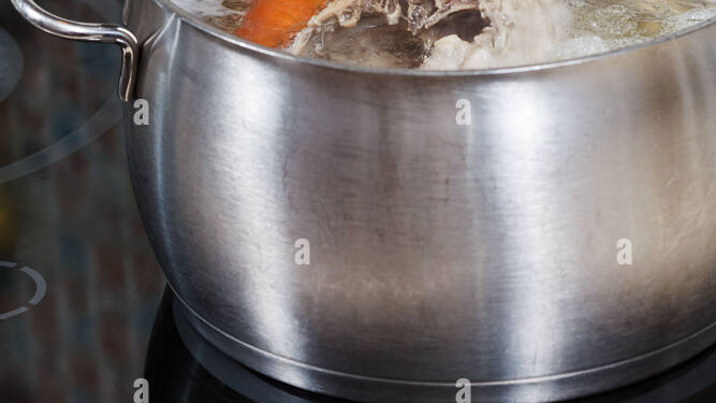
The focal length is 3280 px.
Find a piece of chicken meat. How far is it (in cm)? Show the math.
Pixel: (450, 16)
Endpoints: (318, 13), (563, 18)
Apparent size = √((563 − 318)² + (18 − 13)²) = 245 px
True size ≈ 8.6 cm
Distance from the camera = focal length × true size ÷ apparent size = 3280 × 8.6 ÷ 245 = 115.1 cm
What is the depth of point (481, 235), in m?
1.051
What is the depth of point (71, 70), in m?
1.338
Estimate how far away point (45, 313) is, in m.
1.182
